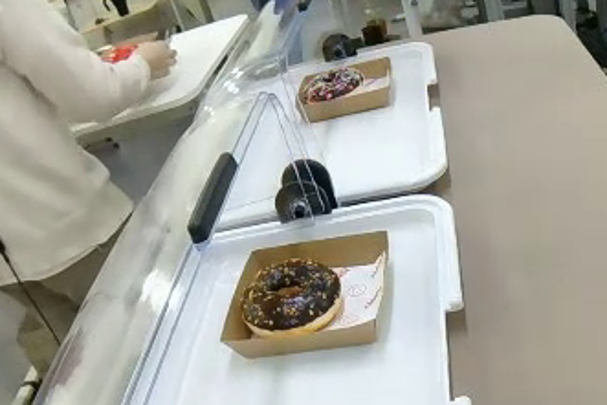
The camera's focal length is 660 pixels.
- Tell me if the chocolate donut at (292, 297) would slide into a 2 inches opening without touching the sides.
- No
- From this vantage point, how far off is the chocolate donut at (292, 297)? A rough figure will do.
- About 0.59 metres
